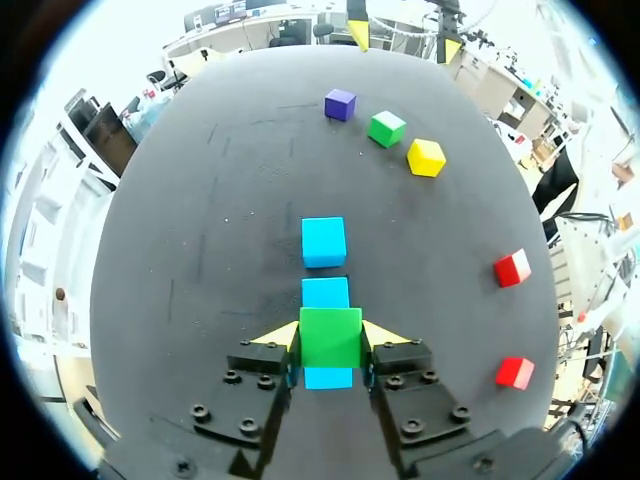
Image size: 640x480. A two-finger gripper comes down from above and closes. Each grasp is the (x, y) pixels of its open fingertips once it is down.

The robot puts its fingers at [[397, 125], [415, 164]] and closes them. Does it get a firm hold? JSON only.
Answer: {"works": false, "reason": "finger_hits_object"}

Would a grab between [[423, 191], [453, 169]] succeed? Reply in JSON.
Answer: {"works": false, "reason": "slips"}

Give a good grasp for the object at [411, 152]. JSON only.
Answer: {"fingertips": [[406, 141], [426, 187]]}

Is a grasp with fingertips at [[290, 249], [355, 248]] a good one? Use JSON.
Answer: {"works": true}

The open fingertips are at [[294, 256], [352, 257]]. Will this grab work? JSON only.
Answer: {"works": true}

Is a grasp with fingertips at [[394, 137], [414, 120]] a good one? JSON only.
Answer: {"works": false, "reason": "finger_hits_object"}

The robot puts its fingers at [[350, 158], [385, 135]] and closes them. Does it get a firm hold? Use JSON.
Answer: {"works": false, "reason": "finger_hits_object"}

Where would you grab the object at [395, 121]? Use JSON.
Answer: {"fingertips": [[365, 124], [405, 144]]}

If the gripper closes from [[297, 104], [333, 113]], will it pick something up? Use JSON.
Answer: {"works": false, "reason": "finger_hits_object"}

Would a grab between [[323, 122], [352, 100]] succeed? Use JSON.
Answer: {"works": true}

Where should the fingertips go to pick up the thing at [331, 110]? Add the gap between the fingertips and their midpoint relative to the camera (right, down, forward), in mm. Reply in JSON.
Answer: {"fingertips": [[322, 104], [358, 116]], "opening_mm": 54, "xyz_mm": [13, -178, 238]}

